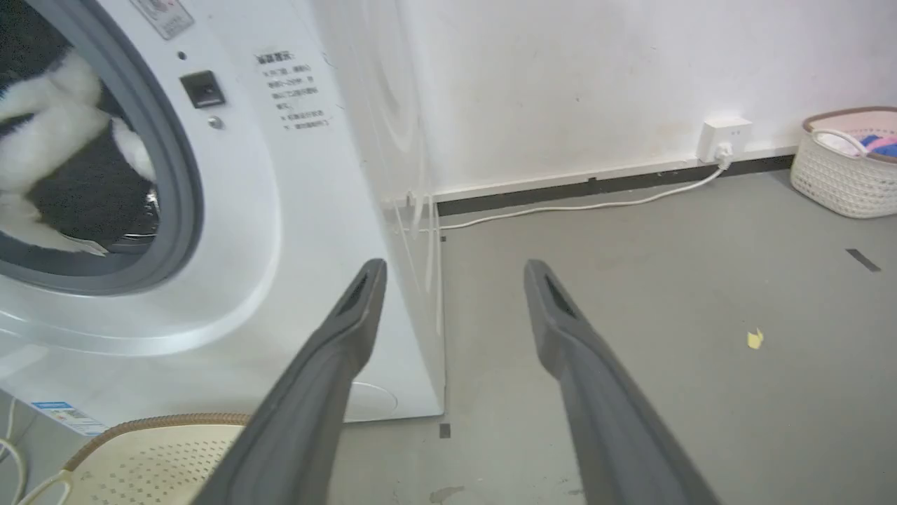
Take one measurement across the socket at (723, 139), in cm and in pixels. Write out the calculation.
True size ~ 10.7 cm
Opposite edges: (699, 139), (748, 139)
Size in the image = 748 - 699 = 49 px
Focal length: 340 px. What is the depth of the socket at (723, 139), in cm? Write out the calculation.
Depth = focal length * true size / size in the image = 340 * 10.7 / 49 = 74.2 cm
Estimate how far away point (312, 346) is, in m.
0.079
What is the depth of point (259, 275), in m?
0.324
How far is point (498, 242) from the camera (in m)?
0.803
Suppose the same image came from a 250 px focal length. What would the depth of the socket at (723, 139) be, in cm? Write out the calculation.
Depth = focal length * true size / size in the image = 250 * 10.7 / 49 = 54.6 cm
